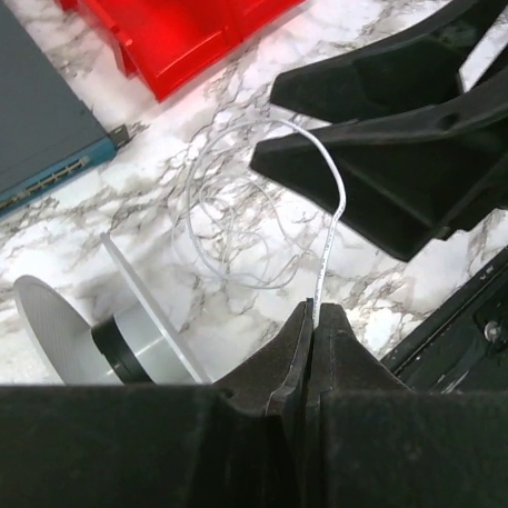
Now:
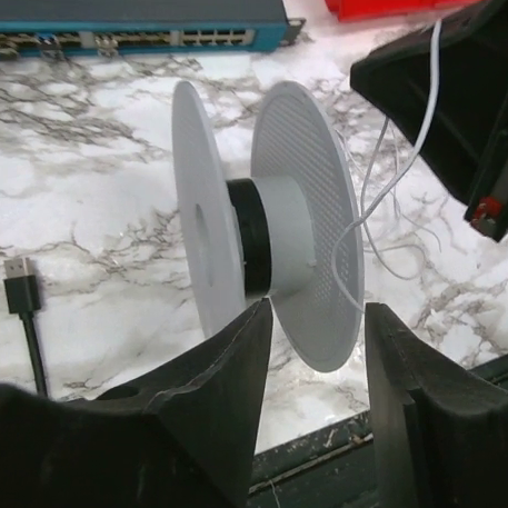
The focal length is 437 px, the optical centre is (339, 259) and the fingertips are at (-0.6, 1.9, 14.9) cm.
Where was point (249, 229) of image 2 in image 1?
[120, 364]
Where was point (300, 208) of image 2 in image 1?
[152, 327]
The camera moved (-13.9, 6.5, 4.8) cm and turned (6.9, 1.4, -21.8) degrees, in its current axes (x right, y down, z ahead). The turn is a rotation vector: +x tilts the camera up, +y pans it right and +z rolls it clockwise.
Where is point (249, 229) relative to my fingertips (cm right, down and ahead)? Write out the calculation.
Match in image 1: (120, 364)
Lens distortion: small
Without the rotation = (120, 364) rotated by (-6.9, -1.4, 21.8) degrees = (67, 326)
Parallax in x = 67 - 249 = -182 px
Pixels from centre = 67 - 339 = -272 px
Depth = (focal length * move right - pixels from centre * move ahead) / parallax = (437 * (-13.9) - (-272) * 4.8) / (-182) = (-6074.3 - (-1305.6)) / (-182) = -4768.7 / (-182) = 26.2 cm
Right of the camera = (x - centre x) * depth / focal length = (249 - 339) * 26.2 / 437 = -5.4 cm
Down from the camera = (y - centre y) * depth / focal length = (229 - 259) * 26.2 / 437 = -1.8 cm
Offset = (right, down, depth) - fingertips = (-5.4, -1.8, 26.2) - (-0.6, 1.9, 14.9) = (-4.8, -3.7, 11.3) cm
If I closed now, would that point be between the fingertips? no
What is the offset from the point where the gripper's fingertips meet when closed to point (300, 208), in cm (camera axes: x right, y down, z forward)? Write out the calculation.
Match in image 1: (152, 327)
Lens distortion: small
Without the rotation = (152, 327) rotated by (-6.9, -1.4, 21.8) degrees = (114, 303)
Parallax in x = 114 - 300 = -186 px
Pixels from centre = 114 - 339 = -225 px
Depth = (focal length * move right - pixels from centre * move ahead) / parallax = (437 * (-13.9) - (-225) * 4.8) / (-186) = (-6074.3 - (-1080)) / (-186) = -4994.3 / (-186) = 26.9 cm
Right of the camera = (x - centre x) * depth / focal length = (300 - 339) * 26.9 / 437 = -2.4 cm
Down from the camera = (y - centre y) * depth / focal length = (208 - 259) * 26.9 / 437 = -3.1 cm
Offset = (right, down, depth) - fingertips = (-2.4, -3.1, 26.9) - (-0.6, 1.9, 14.9) = (-1.8, -5.0, 12.0) cm
If I closed now, would that point be between the fingertips? no
